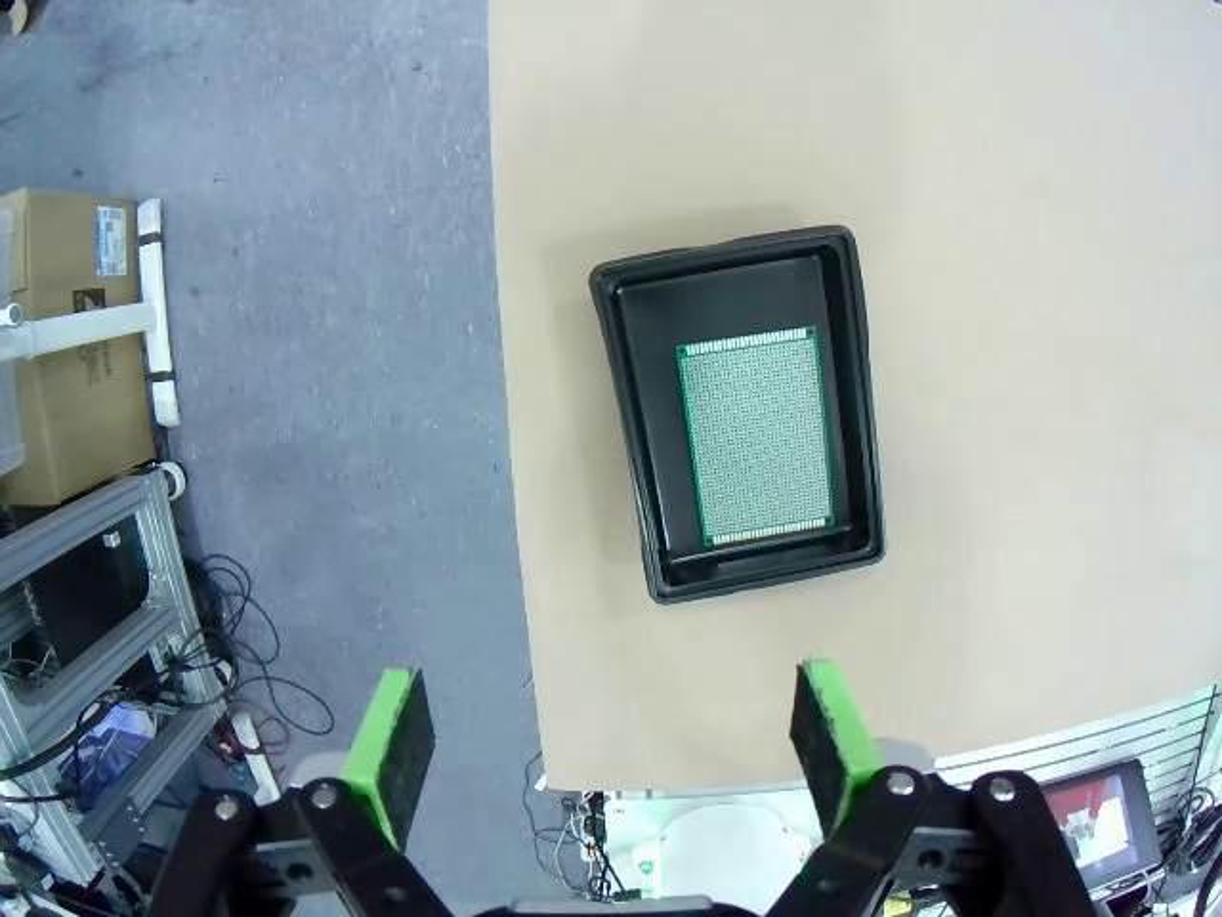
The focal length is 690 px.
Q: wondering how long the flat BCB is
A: roughly 11.9 cm
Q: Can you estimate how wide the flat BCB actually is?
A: roughly 8.0 cm
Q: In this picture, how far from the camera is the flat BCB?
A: roughly 38.6 cm
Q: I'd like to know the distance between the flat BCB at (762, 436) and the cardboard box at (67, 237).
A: roughly 134.0 cm
